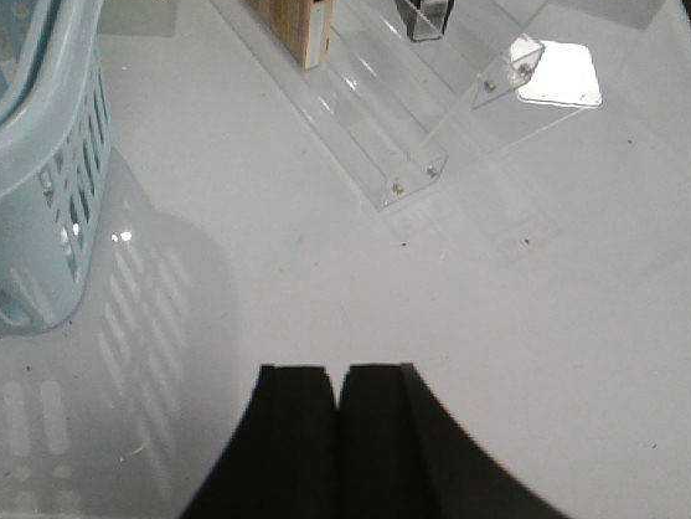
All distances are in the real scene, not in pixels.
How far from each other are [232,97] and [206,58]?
0.046m

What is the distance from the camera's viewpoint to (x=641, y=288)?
0.429 metres

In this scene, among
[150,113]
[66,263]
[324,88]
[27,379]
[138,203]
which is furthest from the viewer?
[324,88]

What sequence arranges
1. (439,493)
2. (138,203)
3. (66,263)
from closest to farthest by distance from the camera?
(439,493)
(66,263)
(138,203)

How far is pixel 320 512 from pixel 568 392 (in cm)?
34.0

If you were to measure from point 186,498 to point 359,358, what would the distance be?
0.408 ft

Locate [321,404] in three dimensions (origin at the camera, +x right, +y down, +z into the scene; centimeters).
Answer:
(-0.4, 2.4, 10.2)

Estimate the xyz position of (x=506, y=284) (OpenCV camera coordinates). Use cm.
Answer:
(10.8, 1.7, 41.6)

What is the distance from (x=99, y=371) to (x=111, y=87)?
0.739ft

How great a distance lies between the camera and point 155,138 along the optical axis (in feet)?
1.438

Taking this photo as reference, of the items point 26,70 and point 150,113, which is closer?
point 26,70

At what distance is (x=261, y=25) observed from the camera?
50.9 centimetres

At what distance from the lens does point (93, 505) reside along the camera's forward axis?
12.44 inches

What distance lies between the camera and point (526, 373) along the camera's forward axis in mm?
386

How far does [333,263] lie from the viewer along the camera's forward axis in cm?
40.5

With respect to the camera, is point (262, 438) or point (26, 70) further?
point (26, 70)

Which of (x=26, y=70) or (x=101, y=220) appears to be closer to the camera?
(x=26, y=70)

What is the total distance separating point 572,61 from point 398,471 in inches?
20.78

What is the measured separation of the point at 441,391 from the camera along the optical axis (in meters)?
0.372

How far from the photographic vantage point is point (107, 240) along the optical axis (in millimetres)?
393

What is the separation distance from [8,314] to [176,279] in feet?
0.316

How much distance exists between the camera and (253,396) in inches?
4.13

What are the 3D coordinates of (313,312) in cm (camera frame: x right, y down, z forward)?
(-2.0, 3.3, 38.6)
